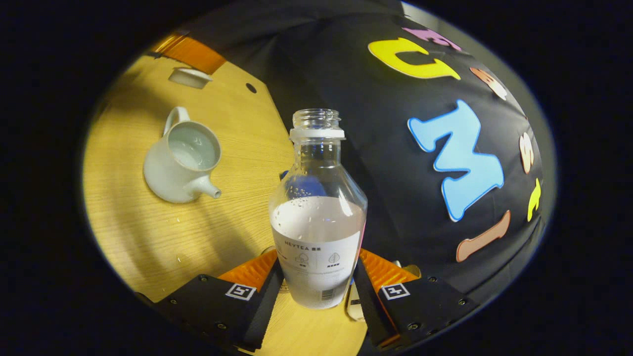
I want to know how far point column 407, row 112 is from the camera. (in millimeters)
334 mm from the camera.
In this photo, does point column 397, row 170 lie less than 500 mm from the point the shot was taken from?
yes
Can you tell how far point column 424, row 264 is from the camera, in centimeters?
Somewhere near 34.2 cm.
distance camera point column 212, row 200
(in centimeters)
Roughly 18.1 cm from the viewpoint.
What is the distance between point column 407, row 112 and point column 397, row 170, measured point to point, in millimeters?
Around 186 mm.
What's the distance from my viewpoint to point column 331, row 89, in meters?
0.397 m from the camera.
